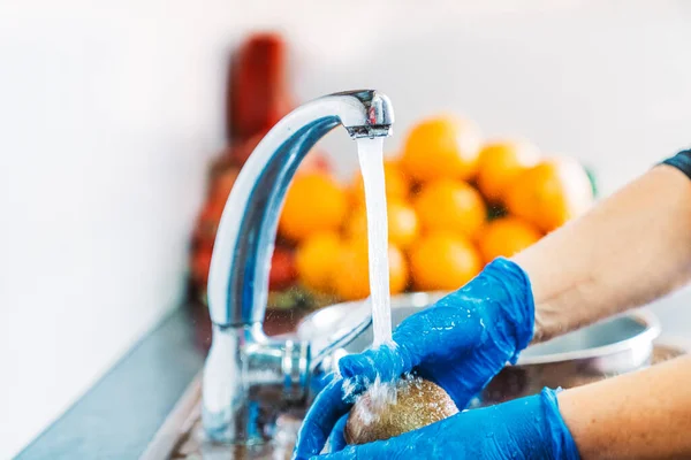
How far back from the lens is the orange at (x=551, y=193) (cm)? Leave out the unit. 110.0
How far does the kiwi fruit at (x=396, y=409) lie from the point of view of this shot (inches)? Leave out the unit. 28.5
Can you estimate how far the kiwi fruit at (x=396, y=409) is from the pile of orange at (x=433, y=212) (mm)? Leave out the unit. 408
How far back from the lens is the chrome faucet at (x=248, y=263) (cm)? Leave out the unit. 80.0
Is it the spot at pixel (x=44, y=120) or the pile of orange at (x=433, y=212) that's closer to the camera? spot at pixel (x=44, y=120)
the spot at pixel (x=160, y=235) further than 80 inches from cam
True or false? false
